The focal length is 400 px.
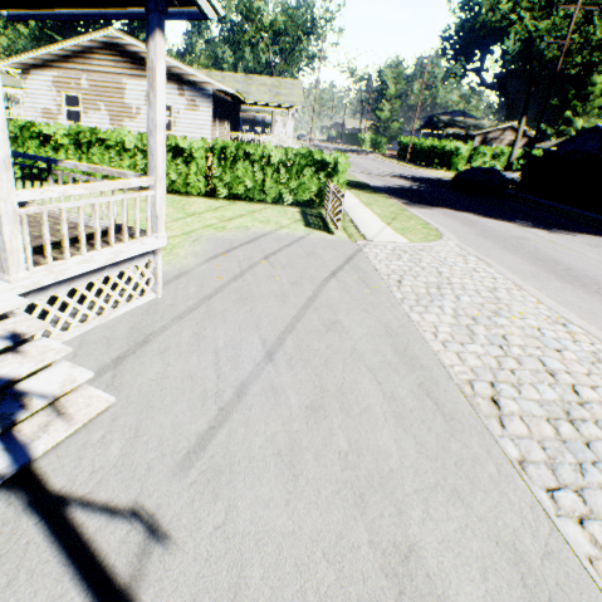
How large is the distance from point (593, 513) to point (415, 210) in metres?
16.2

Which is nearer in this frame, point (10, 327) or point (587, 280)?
point (10, 327)

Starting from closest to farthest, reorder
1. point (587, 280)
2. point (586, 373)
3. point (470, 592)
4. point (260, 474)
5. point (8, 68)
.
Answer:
point (470, 592) < point (260, 474) < point (586, 373) < point (587, 280) < point (8, 68)

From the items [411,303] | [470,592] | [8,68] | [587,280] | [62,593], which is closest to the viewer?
[62,593]

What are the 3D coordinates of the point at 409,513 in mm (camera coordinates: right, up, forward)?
(929, -1852, 3712)

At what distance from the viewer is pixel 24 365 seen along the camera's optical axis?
12.5 ft

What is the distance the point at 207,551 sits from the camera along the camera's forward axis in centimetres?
310

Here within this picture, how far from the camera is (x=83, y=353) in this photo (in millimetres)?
5122

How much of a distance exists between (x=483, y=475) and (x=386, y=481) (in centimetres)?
104

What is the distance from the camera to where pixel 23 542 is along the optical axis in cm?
290

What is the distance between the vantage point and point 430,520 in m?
3.68

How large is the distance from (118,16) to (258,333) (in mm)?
5509

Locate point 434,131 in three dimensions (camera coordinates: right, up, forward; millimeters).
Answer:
(22022, 28523, 68123)

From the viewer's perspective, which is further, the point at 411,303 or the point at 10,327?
the point at 411,303

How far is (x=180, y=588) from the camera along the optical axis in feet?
9.27

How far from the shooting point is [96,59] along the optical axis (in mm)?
19770

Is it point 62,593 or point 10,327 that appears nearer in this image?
point 62,593

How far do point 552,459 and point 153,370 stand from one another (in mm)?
4625

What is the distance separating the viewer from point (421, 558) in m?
3.35

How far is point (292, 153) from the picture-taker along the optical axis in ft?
49.3

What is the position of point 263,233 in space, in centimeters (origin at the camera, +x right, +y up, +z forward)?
(-116, 205, 1189)

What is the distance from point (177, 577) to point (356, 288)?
648cm

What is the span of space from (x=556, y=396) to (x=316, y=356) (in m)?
3.20
